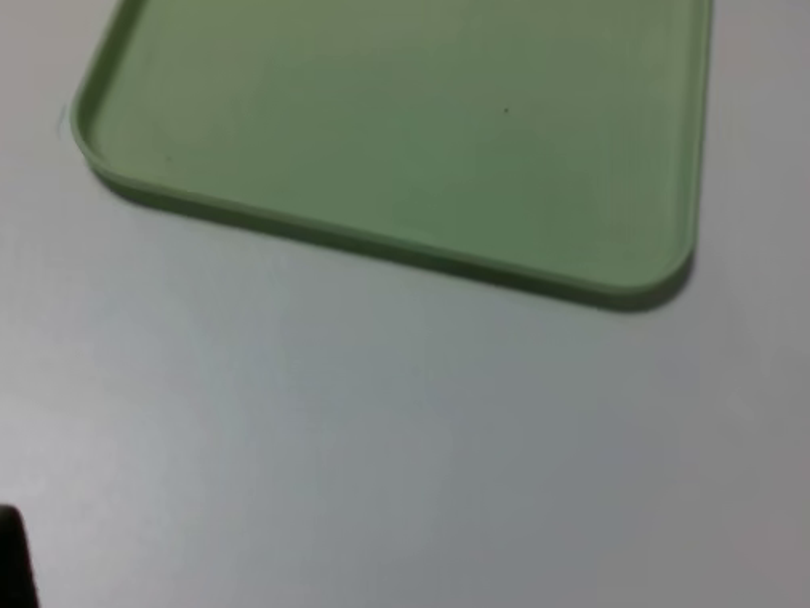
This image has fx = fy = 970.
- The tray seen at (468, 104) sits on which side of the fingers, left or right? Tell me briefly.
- Right.
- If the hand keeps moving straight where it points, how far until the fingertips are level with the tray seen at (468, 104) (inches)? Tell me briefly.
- About 14.0in along the axis.
